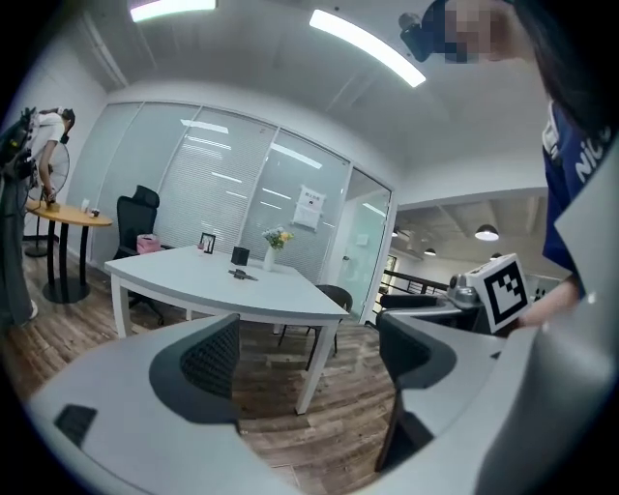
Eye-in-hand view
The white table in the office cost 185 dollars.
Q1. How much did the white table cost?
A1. The white table cost 185 dollars.

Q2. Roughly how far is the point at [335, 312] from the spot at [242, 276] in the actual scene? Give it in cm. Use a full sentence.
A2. A straight line from the point at [335, 312] to the spot at [242, 276] would be 48.2 centimeters long.

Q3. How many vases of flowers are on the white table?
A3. One vase

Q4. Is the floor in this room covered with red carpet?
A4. No, it looks like wood.

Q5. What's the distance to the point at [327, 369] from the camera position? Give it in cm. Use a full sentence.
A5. The photo places the point at [327, 369] at a depth of 105.9 centimeters.

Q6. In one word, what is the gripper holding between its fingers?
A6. Nothing

